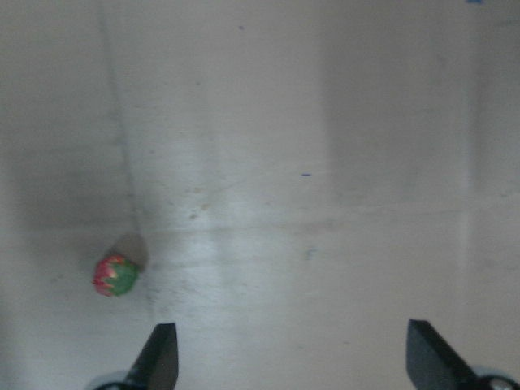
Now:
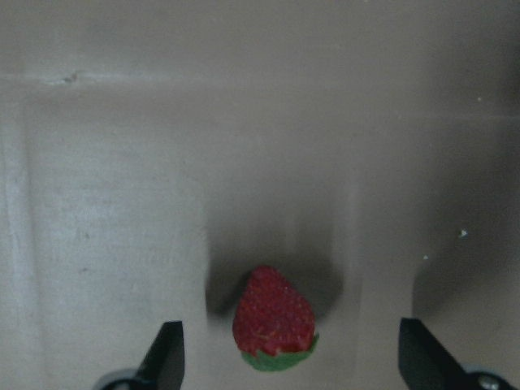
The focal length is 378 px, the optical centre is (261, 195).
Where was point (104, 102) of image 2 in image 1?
out of view
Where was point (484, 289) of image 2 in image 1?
out of view
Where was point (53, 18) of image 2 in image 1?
[499, 165]
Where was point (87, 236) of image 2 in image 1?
[507, 274]
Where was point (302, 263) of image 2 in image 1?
out of view
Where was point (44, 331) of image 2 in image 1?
[476, 329]
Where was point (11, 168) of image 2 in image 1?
[468, 243]
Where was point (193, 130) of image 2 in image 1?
out of view
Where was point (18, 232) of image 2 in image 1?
[467, 276]
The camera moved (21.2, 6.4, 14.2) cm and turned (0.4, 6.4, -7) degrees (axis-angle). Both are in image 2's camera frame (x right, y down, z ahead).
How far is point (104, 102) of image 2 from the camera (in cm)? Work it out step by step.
Match in image 1: out of view, so can't triangulate
Depth ≈ 14.3 cm
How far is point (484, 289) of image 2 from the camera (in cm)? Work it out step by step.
Match in image 1: out of view, so can't triangulate
Depth ≈ 15.7 cm
